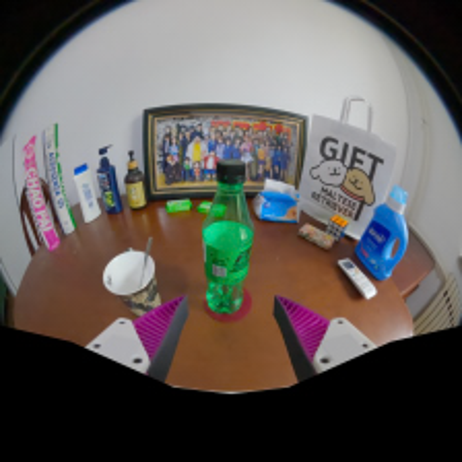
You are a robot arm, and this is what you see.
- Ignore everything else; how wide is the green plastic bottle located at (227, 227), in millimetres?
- Just about 57 millimetres.
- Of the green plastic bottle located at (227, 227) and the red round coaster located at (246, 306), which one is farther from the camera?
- The red round coaster sits farther back.
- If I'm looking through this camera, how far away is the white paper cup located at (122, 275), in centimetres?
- Roughly 27.3 centimetres from the viewpoint.
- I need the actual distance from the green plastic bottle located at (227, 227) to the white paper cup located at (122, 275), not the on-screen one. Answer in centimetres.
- They're about 22.2 centimetres apart.
